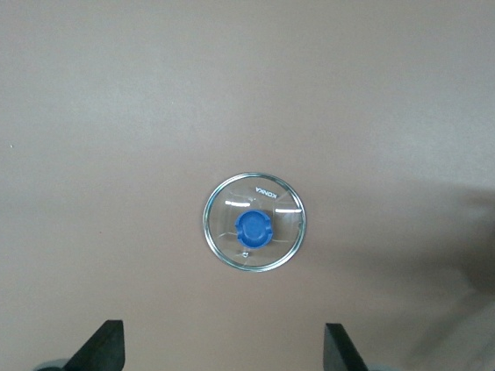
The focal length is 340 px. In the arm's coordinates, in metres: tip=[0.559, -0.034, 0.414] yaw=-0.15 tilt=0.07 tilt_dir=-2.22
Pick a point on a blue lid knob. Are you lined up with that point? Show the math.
Blue lid knob: at (254, 225)
Where the gripper would land: (247, 218)
Offset right in the picture ~ 0.010 m
Offset up in the picture ~ -0.012 m
Picture right, in the arm's axes = (cos(yaw), sin(yaw)) = (cos(-0.15), sin(-0.15)) = (0.989, -0.149)
Picture up, in the arm's axes = (-sin(yaw), cos(yaw)) = (0.149, 0.989)
Move = offset right * picture right + offset up * picture up = 0.010 * (0.989, -0.149) + (-0.012) * (0.149, 0.989) = (0.008, -0.013) m
Target = tip + move = (0.559, -0.034) + (0.008, -0.013) = (0.567, -0.047) m
Length of the move = sqrt(0.008**2 + (-0.013)**2) = 0.015 m
Lined up (within 0.02 m)? 0.015 < 0.02, so yes
